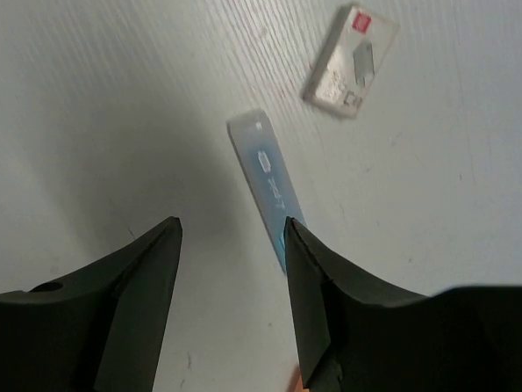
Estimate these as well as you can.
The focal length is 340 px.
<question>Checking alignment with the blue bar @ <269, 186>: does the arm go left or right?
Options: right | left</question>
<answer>right</answer>
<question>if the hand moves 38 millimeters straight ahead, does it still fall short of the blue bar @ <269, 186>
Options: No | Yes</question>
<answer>Yes</answer>
